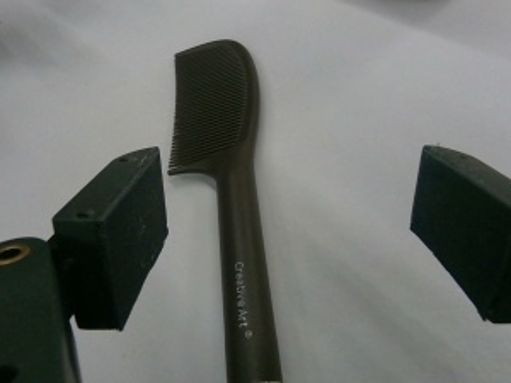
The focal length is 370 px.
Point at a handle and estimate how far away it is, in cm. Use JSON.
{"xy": [252, 349], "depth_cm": 12.2}
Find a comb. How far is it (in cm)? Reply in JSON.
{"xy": [217, 85], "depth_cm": 21.9}
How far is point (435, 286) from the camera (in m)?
0.141
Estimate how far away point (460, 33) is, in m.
0.212
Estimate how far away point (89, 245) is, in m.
0.068
